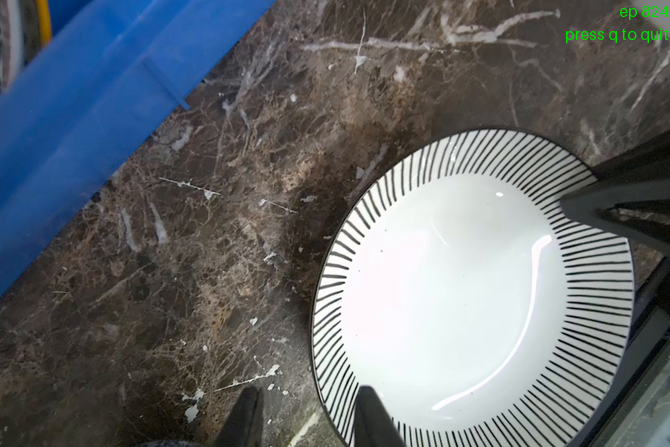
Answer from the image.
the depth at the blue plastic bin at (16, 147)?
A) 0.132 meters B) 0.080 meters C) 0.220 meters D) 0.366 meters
B)
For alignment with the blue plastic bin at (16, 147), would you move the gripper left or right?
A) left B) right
A)
